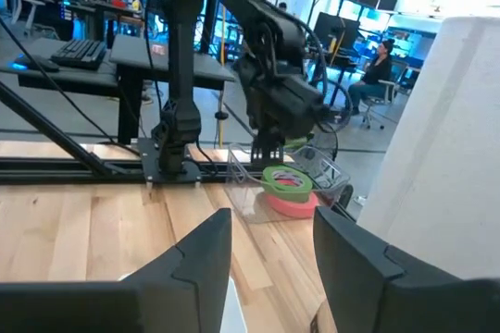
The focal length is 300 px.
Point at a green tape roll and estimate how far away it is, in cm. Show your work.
Location: (291, 193)
Opposite edges: (262, 175), (310, 191)
Apparent size = √((310 − 262)² + (191 − 175)²) = 51 px
Actual size ≈ 11.5 cm
Distance from the camera = focal length × actual size / apparent size = 300 × 11.5 / 51 = 67.6 cm
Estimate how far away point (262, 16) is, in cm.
40.3
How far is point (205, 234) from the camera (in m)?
0.081
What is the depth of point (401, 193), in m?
0.274
